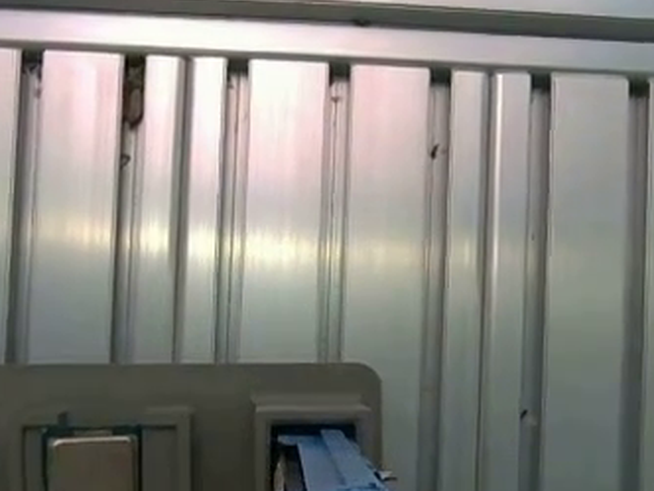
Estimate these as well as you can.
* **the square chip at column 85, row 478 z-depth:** 10.6 in.
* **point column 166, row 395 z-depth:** 11.2 in.
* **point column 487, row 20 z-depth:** 12.7 in.
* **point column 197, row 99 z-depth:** 12.2 in.
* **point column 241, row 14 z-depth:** 12.6 in.
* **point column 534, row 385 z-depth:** 12.0 in.
